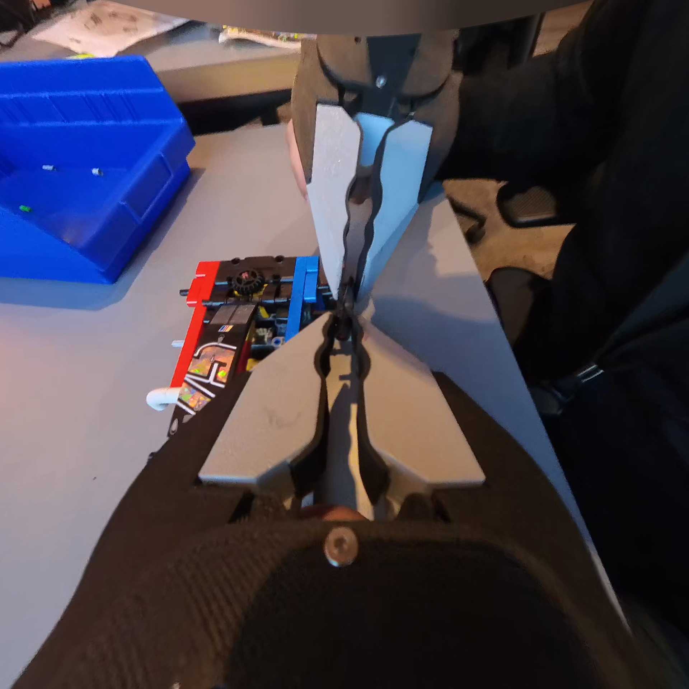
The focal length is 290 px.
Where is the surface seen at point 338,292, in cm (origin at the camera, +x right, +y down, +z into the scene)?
(-0.4, -3.0, 16.9)

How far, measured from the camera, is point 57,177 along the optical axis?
0.373 meters

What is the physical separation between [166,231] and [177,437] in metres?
0.310

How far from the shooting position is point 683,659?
0.198 metres

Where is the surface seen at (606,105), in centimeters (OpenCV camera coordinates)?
(22.5, -20.5, 24.8)

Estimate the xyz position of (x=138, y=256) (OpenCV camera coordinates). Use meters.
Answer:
(-0.207, -0.089, 0.291)

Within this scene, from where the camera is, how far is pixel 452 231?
27.1 centimetres

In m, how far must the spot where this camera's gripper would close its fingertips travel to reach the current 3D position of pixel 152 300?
0.206

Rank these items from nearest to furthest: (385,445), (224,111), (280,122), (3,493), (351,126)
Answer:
(385,445)
(351,126)
(3,493)
(224,111)
(280,122)

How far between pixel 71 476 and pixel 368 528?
0.776ft

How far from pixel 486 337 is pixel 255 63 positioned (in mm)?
411

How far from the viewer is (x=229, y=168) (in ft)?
1.169

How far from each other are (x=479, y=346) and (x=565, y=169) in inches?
10.07

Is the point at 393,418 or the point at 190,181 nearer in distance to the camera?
the point at 393,418

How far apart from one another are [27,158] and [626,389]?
679mm

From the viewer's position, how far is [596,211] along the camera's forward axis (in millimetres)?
220

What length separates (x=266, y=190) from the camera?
0.328 metres

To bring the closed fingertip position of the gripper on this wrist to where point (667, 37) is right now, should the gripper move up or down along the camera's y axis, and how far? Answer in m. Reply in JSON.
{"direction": "up", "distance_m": 0.160}

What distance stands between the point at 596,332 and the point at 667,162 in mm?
106

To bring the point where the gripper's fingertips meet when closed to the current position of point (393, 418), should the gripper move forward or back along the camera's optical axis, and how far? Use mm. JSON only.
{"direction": "back", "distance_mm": 74}

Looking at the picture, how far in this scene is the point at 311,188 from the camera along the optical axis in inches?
6.15

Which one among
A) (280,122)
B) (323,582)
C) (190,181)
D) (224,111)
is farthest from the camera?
(280,122)

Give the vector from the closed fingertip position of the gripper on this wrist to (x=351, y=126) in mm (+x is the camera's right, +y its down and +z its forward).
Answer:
(4, -102, 3)

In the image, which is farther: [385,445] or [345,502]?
[345,502]

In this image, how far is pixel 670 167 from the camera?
0.532ft

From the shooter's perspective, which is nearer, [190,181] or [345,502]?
[345,502]

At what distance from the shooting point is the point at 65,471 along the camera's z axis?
192 mm
